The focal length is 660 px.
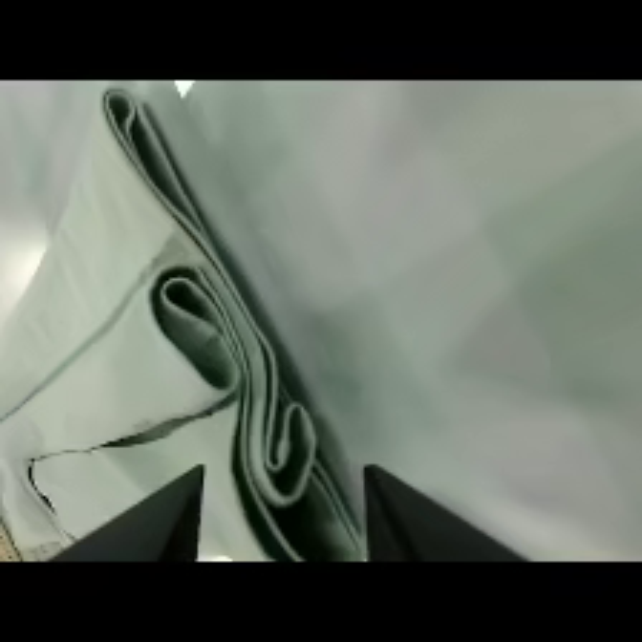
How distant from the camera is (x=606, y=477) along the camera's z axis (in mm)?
149

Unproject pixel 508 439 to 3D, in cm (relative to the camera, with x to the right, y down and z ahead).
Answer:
(5.8, 2.1, 16.7)

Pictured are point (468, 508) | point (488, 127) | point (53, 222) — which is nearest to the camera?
point (488, 127)

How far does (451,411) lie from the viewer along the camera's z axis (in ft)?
0.585

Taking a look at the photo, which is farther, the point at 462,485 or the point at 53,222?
the point at 53,222

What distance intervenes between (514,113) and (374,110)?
0.037 m

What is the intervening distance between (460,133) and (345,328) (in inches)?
2.83

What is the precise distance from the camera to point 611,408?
0.141 meters

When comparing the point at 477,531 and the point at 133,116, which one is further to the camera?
the point at 133,116

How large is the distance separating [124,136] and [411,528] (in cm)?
16.8

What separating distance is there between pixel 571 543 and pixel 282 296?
0.365ft

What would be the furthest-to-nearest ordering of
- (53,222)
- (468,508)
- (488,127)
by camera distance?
(53,222), (468,508), (488,127)

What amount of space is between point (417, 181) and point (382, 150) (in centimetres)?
1.2

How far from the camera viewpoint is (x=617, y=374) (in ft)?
0.447

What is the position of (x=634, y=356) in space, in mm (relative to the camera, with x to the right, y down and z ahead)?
(71, 0, 132)

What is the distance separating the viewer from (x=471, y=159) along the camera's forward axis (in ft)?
0.467

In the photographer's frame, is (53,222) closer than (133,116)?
No

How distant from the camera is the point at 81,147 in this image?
0.283m

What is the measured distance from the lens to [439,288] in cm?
16.4

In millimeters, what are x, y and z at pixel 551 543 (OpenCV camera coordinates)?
(70, 48, 170)

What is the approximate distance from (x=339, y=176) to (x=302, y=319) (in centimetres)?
5.4

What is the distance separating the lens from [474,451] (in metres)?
0.178

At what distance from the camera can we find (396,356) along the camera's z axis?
187mm
